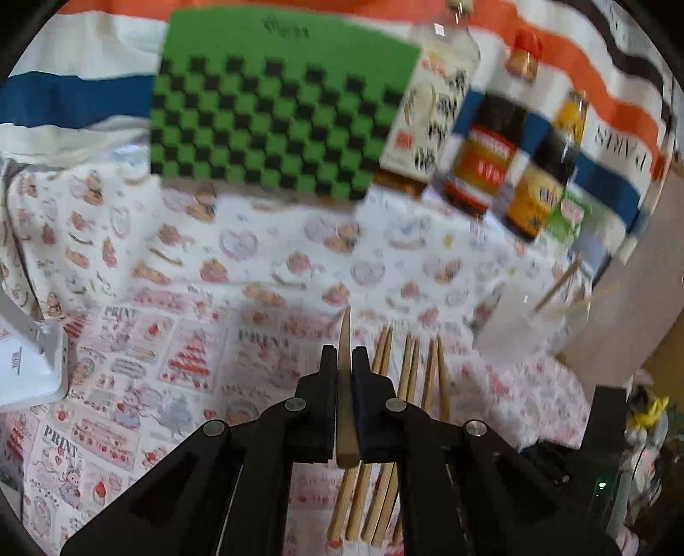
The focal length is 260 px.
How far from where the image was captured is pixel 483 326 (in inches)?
13.13

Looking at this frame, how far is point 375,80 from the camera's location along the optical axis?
5.15 inches

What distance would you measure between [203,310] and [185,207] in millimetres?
110

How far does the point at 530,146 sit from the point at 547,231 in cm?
14.4

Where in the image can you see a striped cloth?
(599, 86)

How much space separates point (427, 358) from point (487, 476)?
0.838 feet

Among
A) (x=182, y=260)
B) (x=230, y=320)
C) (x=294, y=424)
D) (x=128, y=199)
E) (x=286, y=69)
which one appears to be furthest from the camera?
(x=230, y=320)

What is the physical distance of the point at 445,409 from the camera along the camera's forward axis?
236 mm

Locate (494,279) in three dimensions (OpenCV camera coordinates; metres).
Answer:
(0.205, -0.009, 0.306)

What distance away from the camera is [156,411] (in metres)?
0.15

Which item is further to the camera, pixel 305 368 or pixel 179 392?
pixel 305 368

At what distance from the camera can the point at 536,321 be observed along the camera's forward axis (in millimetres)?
246

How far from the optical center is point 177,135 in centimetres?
13.6

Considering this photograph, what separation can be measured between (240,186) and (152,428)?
20.8 centimetres

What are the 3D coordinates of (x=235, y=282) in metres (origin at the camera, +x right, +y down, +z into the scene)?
(-0.108, -0.003, 0.255)

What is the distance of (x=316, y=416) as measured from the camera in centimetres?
7.9

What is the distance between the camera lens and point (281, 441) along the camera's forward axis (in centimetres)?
6.3

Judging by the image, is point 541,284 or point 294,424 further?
point 541,284
